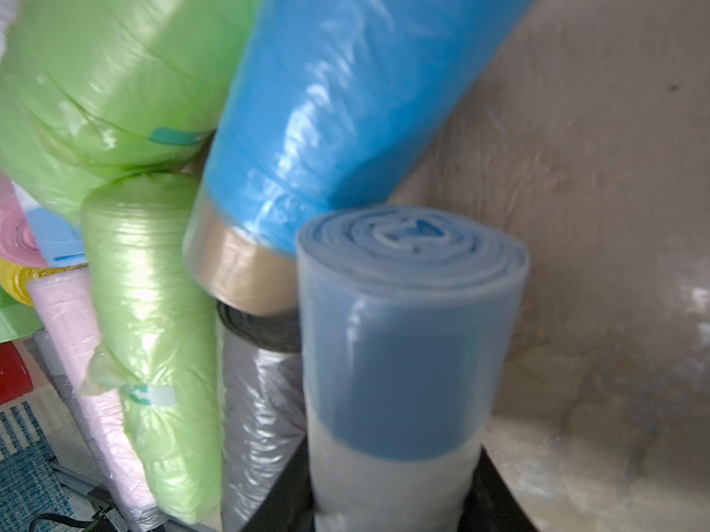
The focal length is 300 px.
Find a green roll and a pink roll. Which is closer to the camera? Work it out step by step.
Green roll: at (155, 359), depth: about 11.5 cm
Pink roll: at (61, 292), depth: about 15.1 cm
Compare the depths: 11.5 < 15.1
Closer to the camera: green roll
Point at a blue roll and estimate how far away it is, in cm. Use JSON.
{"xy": [356, 74], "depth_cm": 6.2}
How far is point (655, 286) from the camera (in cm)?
7.5
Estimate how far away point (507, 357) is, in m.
0.098
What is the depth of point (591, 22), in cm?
6.9
